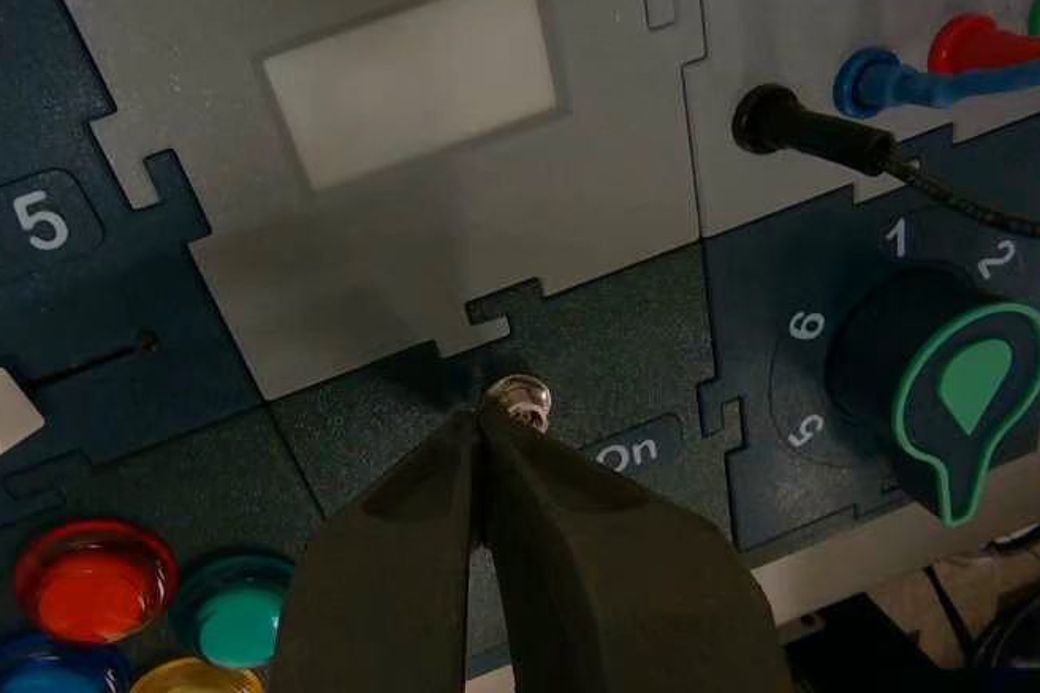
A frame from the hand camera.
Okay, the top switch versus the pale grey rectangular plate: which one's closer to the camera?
The pale grey rectangular plate
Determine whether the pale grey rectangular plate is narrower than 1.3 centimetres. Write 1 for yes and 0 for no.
0
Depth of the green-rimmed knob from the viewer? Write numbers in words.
Sixteen centimetres
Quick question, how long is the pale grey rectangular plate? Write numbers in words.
Five centimetres
